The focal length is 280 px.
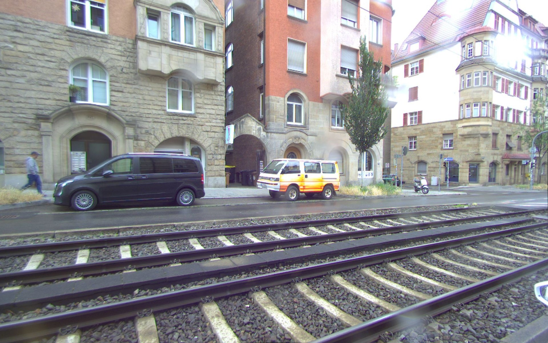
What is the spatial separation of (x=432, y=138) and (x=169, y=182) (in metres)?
35.4

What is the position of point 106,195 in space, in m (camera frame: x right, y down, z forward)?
(-5.66, 0.69, 9.36)

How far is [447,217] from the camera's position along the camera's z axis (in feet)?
29.2

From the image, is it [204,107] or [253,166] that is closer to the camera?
[204,107]

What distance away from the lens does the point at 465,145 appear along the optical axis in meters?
32.7

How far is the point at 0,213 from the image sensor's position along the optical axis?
8.14 meters

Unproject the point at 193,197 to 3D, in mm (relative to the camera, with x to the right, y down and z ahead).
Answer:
(-3699, 1036, 12512)

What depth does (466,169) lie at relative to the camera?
109 ft

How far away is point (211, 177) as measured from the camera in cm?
1602

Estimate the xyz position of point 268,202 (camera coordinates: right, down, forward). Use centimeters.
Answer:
(-34, 120, 1224)

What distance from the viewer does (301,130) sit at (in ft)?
62.8

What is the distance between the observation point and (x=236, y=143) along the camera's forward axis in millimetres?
22269

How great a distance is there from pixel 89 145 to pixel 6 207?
535 cm

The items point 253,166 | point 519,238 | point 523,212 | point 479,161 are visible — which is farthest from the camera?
point 479,161

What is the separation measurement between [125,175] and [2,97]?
692 centimetres

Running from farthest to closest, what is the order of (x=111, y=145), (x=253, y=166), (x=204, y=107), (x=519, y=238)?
(x=253, y=166) > (x=204, y=107) > (x=111, y=145) > (x=519, y=238)

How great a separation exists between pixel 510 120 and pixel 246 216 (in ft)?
139

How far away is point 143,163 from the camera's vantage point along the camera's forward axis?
9.89m

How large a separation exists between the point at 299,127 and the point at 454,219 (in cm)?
1164

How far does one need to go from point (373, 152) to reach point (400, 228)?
1648 centimetres

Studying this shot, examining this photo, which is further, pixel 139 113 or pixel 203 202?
pixel 139 113

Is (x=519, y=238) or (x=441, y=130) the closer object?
(x=519, y=238)

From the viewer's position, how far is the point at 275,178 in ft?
42.1
